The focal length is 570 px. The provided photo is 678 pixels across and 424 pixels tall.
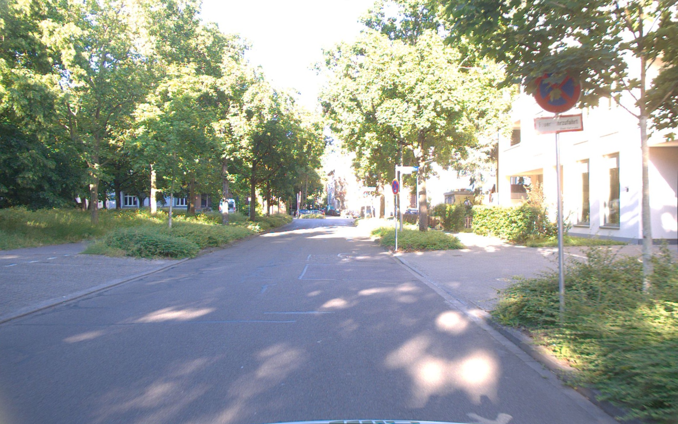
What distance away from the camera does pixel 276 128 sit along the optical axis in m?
39.9

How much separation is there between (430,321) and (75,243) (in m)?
17.8

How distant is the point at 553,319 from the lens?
5935 millimetres

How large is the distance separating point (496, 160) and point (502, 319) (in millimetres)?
41128

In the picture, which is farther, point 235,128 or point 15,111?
point 235,128

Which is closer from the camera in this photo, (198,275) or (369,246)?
(198,275)

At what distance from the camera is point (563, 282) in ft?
25.4

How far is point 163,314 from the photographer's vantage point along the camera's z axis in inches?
340

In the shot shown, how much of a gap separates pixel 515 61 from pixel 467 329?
3546 millimetres

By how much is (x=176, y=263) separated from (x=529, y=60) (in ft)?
41.8

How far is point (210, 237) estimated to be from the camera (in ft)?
77.7

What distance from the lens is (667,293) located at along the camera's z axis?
541 centimetres

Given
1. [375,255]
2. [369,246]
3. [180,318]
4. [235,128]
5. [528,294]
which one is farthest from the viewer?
[235,128]

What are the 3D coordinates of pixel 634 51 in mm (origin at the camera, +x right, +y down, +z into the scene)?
(3115, -1604, 6117)

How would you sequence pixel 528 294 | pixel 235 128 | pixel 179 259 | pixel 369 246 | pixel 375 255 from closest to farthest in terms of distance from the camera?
1. pixel 528 294
2. pixel 179 259
3. pixel 375 255
4. pixel 369 246
5. pixel 235 128

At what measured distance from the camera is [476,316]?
8.38 metres

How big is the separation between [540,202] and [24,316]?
21.6m

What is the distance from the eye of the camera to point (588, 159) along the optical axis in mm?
26689

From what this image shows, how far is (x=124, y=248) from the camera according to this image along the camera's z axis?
59.3 ft

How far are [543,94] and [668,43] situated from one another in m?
1.64

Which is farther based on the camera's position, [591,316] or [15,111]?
[15,111]

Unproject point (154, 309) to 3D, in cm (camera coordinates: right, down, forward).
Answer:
(-302, 152, 904)

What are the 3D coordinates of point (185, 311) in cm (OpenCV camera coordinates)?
(-247, 153, 889)
